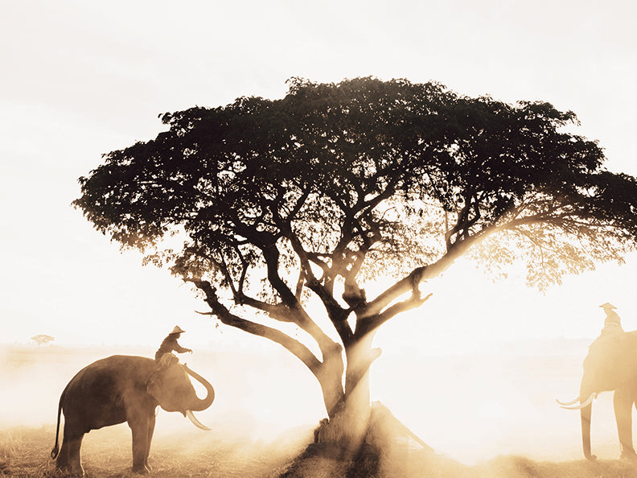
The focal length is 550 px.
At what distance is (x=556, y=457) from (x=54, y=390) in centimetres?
4040

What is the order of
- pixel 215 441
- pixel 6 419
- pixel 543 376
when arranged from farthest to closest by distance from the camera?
1. pixel 543 376
2. pixel 6 419
3. pixel 215 441

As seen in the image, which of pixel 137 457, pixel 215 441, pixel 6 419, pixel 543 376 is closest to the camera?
pixel 137 457

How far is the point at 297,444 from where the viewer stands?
16.8m

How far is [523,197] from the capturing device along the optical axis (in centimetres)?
1622

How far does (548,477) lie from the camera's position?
11924 millimetres

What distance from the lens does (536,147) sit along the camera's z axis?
15.6 m

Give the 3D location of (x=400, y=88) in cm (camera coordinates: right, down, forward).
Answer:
(247, -448, 1599)

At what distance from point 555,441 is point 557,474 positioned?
917cm

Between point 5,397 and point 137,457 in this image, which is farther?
point 5,397

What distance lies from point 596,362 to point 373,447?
6.45 metres

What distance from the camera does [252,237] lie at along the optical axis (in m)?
17.2

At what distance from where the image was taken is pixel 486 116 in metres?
15.4

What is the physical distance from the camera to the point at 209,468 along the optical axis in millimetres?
13912

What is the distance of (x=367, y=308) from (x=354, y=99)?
6319mm

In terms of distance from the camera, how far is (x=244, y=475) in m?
13.0

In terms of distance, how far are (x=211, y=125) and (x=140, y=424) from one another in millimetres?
8412

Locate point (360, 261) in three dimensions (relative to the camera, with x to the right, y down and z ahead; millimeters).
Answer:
(1388, 665, 17431)

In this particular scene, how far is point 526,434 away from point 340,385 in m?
10.5

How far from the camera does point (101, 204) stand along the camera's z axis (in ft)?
54.4

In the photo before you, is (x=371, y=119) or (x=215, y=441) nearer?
(x=371, y=119)

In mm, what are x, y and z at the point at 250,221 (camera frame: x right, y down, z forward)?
(-2058, -578, 17414)

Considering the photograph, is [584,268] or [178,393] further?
[584,268]
